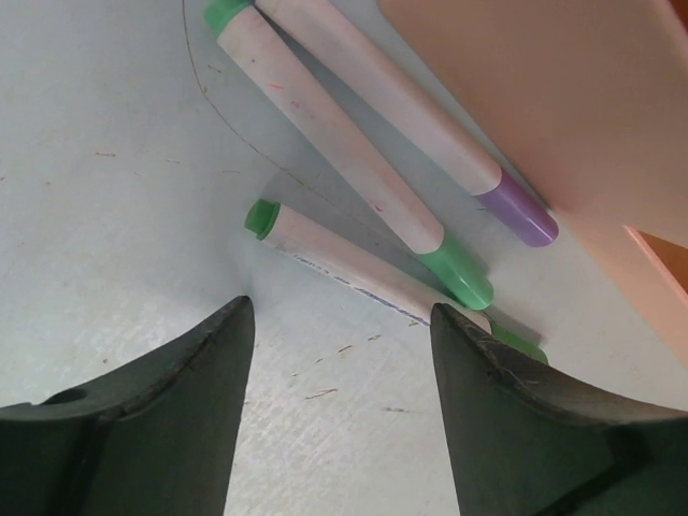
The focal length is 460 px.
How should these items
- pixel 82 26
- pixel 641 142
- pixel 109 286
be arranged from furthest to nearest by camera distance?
1. pixel 109 286
2. pixel 82 26
3. pixel 641 142

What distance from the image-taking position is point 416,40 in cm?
12.6

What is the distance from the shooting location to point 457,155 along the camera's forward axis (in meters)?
0.136

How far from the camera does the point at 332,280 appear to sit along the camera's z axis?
0.507 ft

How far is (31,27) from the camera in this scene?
0.116 metres

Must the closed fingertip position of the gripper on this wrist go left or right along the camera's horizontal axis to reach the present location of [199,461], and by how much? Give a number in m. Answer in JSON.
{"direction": "left", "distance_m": 0.028}

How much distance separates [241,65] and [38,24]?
0.051 metres

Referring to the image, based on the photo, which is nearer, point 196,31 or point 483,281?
point 196,31

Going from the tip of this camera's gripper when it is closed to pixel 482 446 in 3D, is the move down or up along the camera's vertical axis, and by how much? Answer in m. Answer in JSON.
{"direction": "down", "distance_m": 0.020}

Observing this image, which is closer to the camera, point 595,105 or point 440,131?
point 595,105

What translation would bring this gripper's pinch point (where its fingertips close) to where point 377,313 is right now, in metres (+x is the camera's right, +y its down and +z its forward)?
(0.013, 0.001, 0.013)

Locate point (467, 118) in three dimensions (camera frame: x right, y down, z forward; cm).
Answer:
(3.8, -4.3, 14.3)

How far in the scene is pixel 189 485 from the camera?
89 millimetres

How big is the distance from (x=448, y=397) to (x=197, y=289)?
8.3cm

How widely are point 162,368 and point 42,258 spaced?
0.238ft

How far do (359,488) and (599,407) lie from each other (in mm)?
144

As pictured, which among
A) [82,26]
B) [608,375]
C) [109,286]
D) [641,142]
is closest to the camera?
[641,142]

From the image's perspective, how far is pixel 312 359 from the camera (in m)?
0.164

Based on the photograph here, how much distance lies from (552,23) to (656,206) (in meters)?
0.048

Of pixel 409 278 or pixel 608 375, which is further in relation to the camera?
pixel 608 375

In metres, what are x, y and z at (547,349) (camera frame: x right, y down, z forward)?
(0.080, 0.036, 0.181)

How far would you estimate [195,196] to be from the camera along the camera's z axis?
0.138 metres

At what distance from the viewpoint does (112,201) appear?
0.134 meters

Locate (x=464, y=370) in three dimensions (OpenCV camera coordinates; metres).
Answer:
(0.028, 0.026, 0.106)

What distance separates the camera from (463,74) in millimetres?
121

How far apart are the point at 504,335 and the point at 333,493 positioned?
0.308 ft

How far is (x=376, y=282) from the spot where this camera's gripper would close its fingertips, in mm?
17
